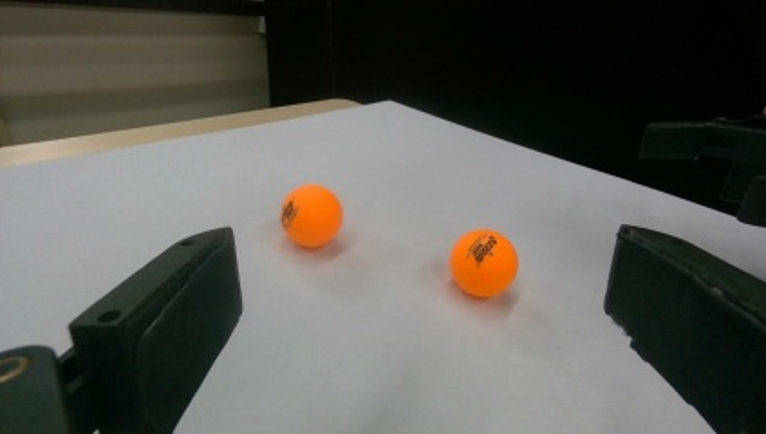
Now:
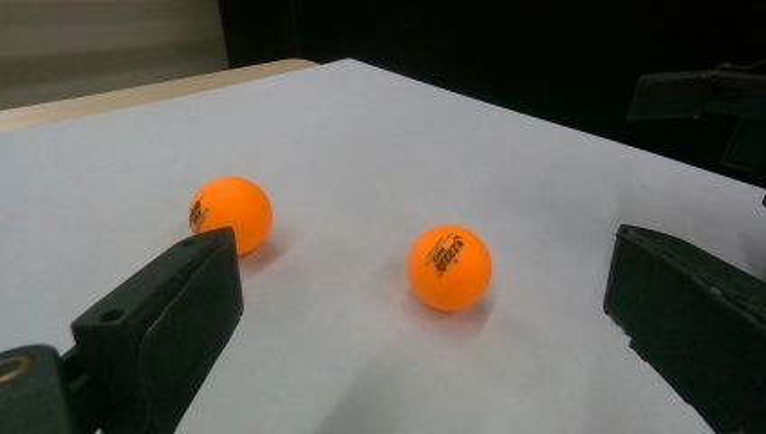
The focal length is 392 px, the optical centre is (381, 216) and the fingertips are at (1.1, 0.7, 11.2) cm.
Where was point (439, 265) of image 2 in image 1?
[478, 256]
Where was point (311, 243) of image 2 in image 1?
[370, 242]
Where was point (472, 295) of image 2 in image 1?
[502, 285]
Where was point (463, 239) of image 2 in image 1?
[496, 239]
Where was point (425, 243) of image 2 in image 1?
[466, 240]
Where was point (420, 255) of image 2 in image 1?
[462, 249]
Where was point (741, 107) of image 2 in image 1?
[734, 152]
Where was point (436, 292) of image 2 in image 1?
[473, 279]
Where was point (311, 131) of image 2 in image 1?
[362, 158]
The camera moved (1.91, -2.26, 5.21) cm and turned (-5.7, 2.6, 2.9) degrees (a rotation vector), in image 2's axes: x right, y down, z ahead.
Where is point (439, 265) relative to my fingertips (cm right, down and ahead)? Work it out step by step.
Match in image 1: (478, 256)
Lens distortion: small
Corrected for the turn = (478, 256) rotated by (5.7, -2.6, -2.9) degrees = (460, 212)
Disparity in y = 212 − 265 = -53 px
Pixels from centre = 212 − 216 = -4 px
Depth = (focal length × move down − pixels from centre × move ahead) / disparity = (392 × (-2.26) − (-4) × 5.21) / (-53) = (-885.92 − (-20.84)) / (-53) = -865.08 / (-53) = 16.3 cm
Right of the camera = (x − centre x) × depth / focal length = (439 − 381) × 16.3 / 392 = 2.4 cm
Down from the camera = (y − centre y) × depth / focal length = (265 − 216) × 16.3 / 392 = 2.0 cm
From the fingertips = (right, down, depth) − fingertips = (2.4, 2.0, 16.3) − (1.1, 0.7, 11.2) = (1.3, 1.3, 5.1) cm
Is that point where the fingertips would close? no
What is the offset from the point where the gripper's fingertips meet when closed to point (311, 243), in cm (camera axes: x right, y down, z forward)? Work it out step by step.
Match in image 1: (370, 242)
Lens distortion: small
Corrected for the turn = (370, 242) rotated by (5.7, -2.6, -2.9) degrees = (353, 204)
Disparity in x = 353 − 311 = 42 px
Pixels from centre = 353 − 381 = -28 px
Depth = (focal length × move right − pixels from centre × move ahead) / disparity = (392 × 1.91 − (-28) × 5.21) / 42 = (748.72 − (-145.88)) / 42 = 894.6 / 42 = 21.3 cm
Right of the camera = (x − centre x) × depth / focal length = (311 − 381) × 21.3 / 392 = -3.8 cm
Down from the camera = (y − centre y) × depth / focal length = (243 − 216) × 21.3 / 392 = 1.5 cm
From the fingertips = (right, down, depth) − fingertips = (-3.8, 1.5, 21.3) − (1.1, 0.7, 11.2) = (-4.9, 0.8, 10.1) cm
Is that point where the fingertips would close? no
